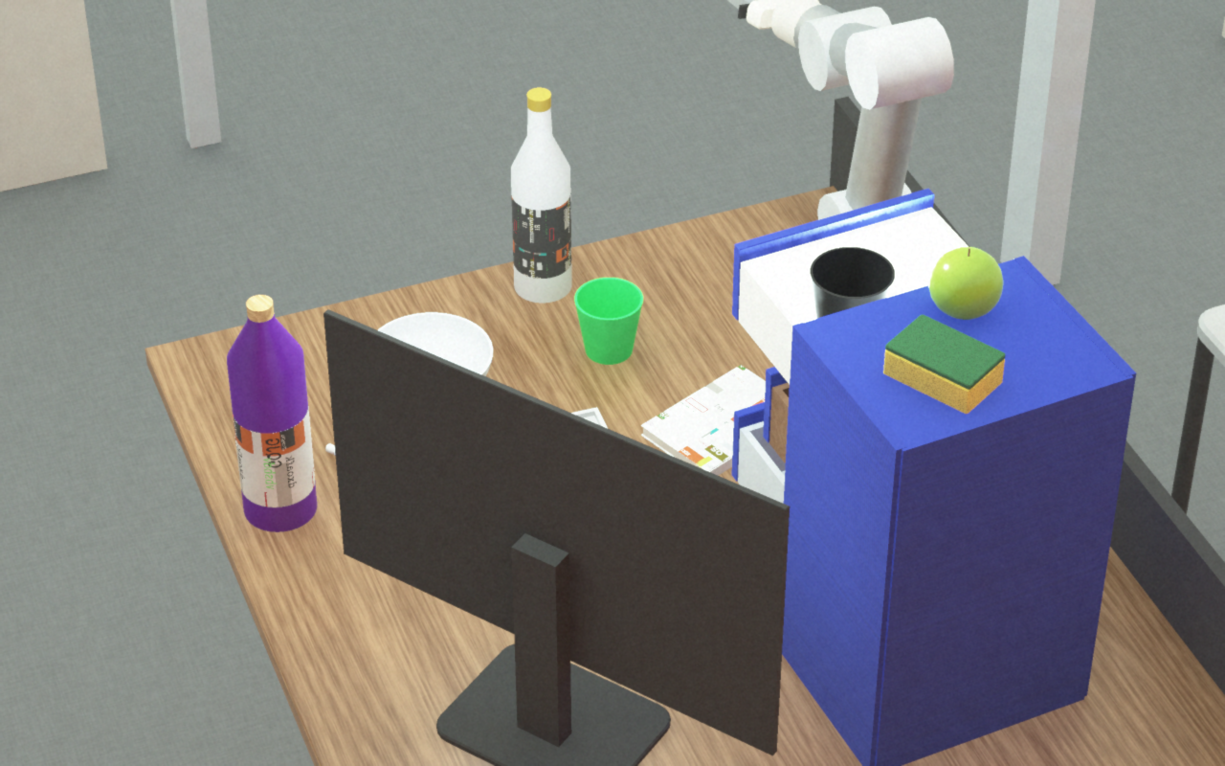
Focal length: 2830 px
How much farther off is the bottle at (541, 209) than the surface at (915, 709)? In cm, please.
58 centimetres

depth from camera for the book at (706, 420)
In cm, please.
349 centimetres

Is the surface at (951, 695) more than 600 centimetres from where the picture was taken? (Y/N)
N

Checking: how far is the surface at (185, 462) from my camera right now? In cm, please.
461 centimetres

